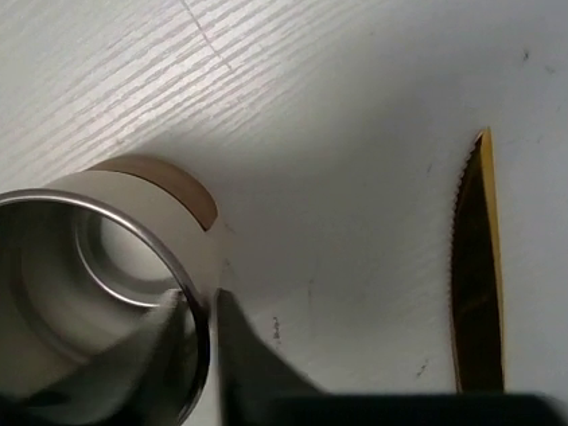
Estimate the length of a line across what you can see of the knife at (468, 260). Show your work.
Real size ~ 1.8 cm
Edge pixels: (450, 261), (500, 260)
Apparent size = sqrt((500 - 450)**2 + (261 - 260)**2) = 50 px
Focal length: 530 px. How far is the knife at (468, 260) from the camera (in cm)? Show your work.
Distance from the camera = focal length * real size / apparent size = 530 * 1.8 / 50 = 19.1 cm
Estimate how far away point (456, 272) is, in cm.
19.9
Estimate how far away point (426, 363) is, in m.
0.211
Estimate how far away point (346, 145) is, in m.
0.190
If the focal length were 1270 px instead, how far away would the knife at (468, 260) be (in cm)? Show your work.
Distance from the camera = focal length * real size / apparent size = 1270 * 1.8 / 50 = 45.7 cm
